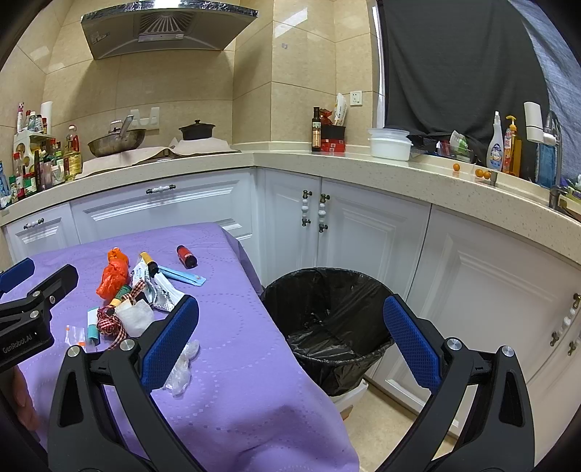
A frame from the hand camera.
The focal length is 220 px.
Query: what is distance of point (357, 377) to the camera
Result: 12.6 inches, roughly.
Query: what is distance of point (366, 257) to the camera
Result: 23.1 inches, roughly.
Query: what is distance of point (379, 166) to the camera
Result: 17.9 inches, roughly.
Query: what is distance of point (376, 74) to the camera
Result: 36.7 inches, roughly.
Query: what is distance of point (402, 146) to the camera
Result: 29.0 inches, roughly.
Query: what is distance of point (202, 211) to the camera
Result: 34.3 inches, roughly.
